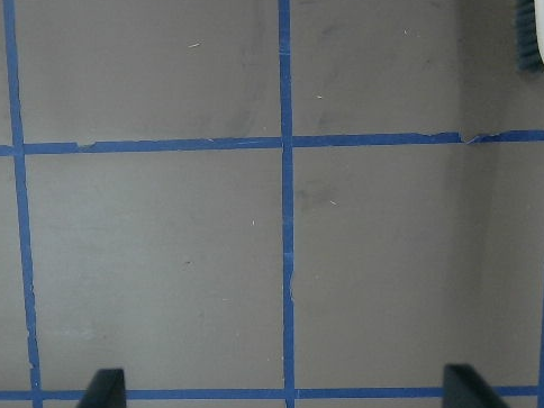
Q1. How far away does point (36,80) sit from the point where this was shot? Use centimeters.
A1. 45.2 centimeters

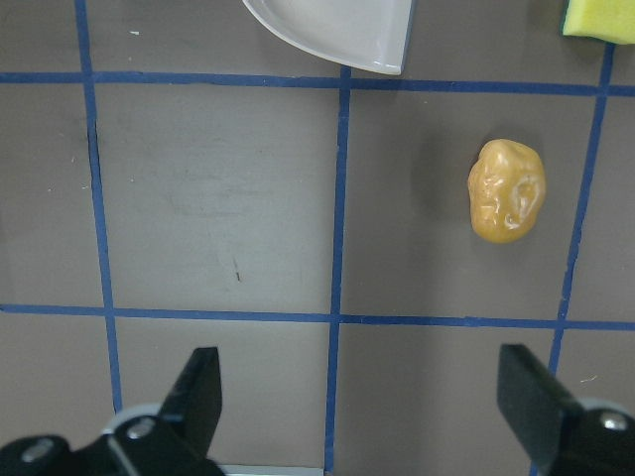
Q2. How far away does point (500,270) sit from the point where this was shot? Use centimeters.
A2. 47.6 centimeters

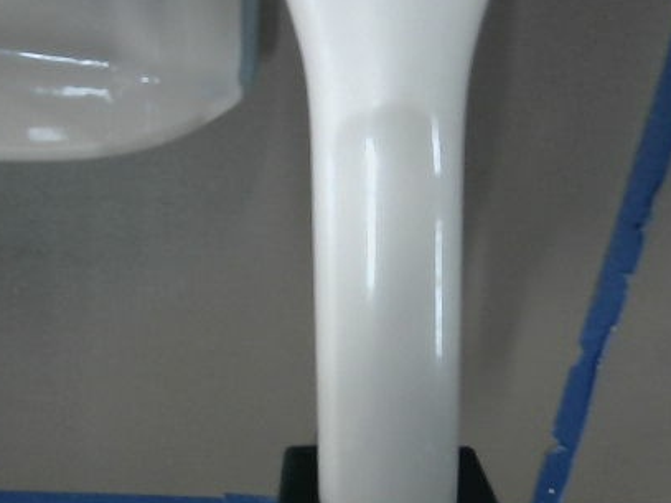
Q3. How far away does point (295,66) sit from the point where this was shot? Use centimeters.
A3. 17.8 centimeters

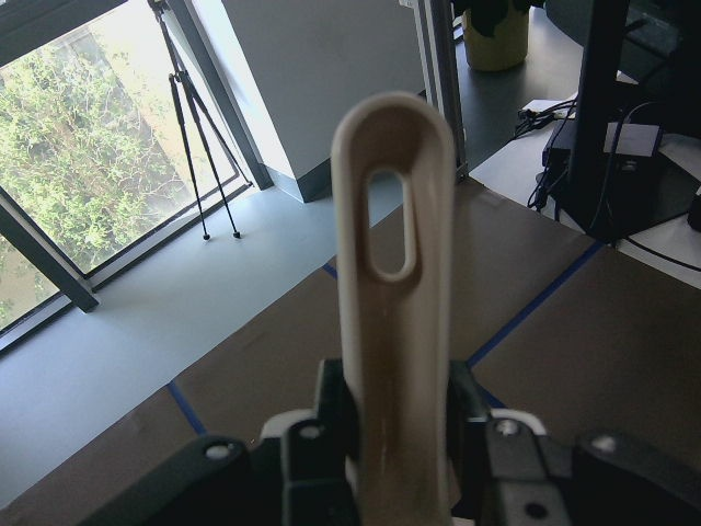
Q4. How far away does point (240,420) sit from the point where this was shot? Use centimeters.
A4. 53.8 centimeters

